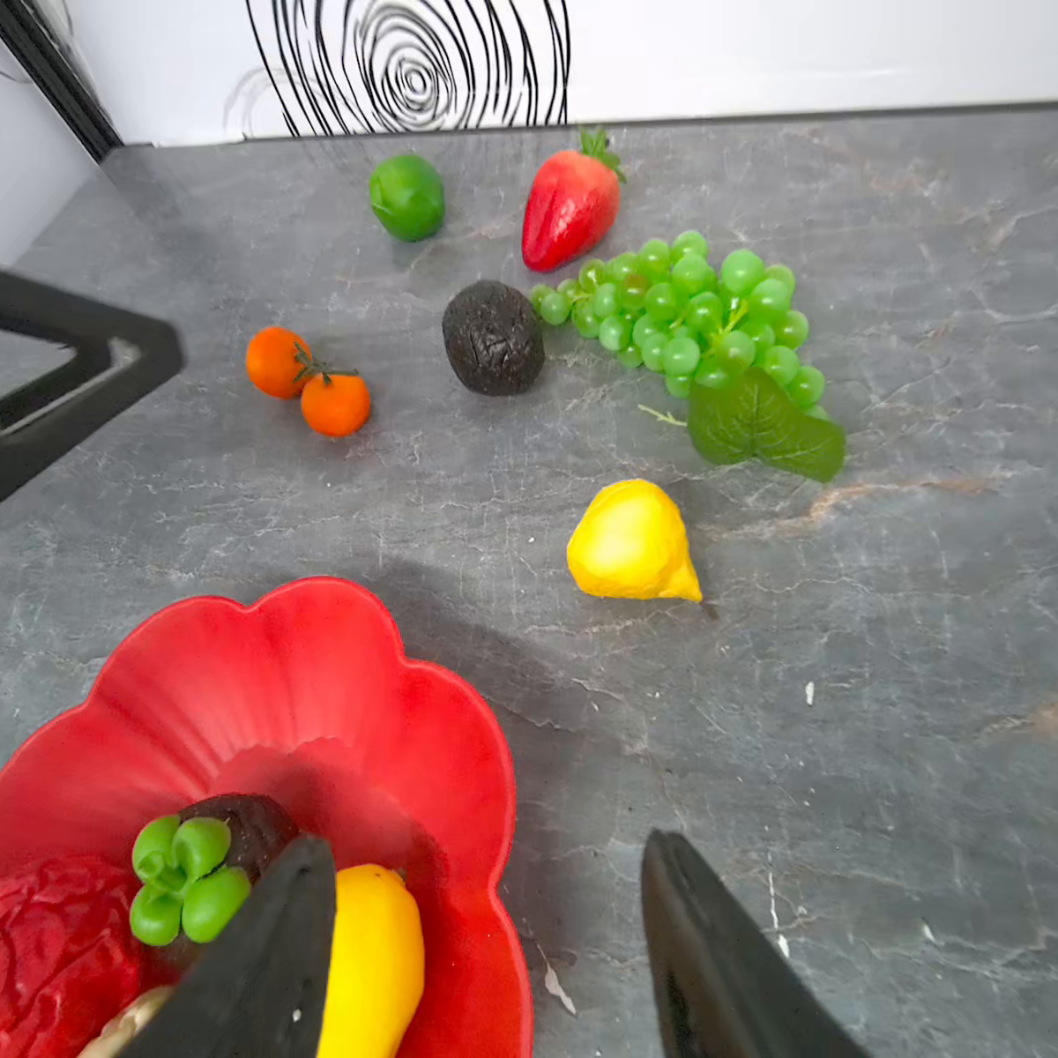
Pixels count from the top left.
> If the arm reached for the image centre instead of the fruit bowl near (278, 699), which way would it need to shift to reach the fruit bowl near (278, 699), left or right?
Left.
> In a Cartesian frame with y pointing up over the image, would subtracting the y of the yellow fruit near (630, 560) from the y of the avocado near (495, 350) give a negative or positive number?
Positive.
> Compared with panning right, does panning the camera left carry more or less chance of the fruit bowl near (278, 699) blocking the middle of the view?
More.
